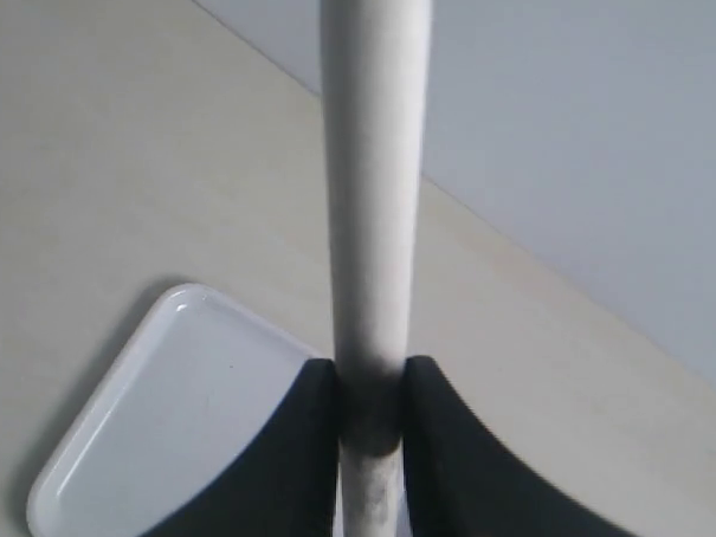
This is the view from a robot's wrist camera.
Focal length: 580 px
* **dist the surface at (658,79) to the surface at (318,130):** 31 cm
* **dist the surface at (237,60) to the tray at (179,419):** 35 cm
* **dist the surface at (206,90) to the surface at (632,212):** 41 cm
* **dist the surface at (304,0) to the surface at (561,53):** 23 cm
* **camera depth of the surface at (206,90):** 54 cm
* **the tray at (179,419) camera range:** 42 cm
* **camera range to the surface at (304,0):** 51 cm
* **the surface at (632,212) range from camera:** 53 cm
